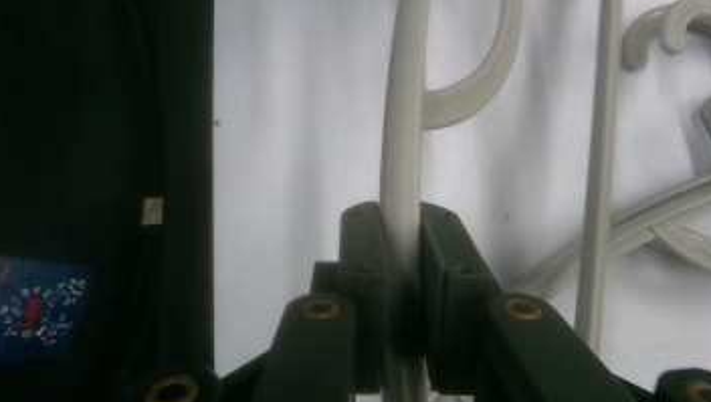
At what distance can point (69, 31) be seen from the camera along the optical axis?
0.911ft

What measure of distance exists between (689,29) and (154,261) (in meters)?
0.322

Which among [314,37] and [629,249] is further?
[314,37]

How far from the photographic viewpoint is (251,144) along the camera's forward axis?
20.8 cm

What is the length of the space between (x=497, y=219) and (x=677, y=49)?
11.6cm

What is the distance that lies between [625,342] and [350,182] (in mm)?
139

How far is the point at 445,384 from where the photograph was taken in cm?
7.8

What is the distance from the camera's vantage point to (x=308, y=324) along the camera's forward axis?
0.066 metres

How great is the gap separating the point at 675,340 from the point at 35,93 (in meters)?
0.352

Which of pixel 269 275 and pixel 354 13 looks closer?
pixel 269 275

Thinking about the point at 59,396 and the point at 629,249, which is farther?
the point at 59,396

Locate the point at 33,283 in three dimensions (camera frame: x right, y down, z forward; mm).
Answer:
(-167, 43, 225)

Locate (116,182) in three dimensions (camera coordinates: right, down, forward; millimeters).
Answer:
(-144, -11, 264)

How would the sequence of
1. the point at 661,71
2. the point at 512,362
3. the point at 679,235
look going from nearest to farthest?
the point at 512,362, the point at 679,235, the point at 661,71

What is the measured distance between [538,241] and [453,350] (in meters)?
0.139

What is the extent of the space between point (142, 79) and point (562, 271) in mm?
277

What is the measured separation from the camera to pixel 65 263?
23.6cm

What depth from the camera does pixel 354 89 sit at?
8.45 inches

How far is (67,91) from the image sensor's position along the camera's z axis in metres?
0.263

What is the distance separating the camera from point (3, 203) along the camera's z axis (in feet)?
0.742

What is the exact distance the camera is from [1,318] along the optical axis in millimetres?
215

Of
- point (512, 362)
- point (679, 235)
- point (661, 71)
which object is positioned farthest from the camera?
point (661, 71)

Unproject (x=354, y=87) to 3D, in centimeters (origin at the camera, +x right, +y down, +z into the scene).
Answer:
(0.0, -5.5, 21.5)
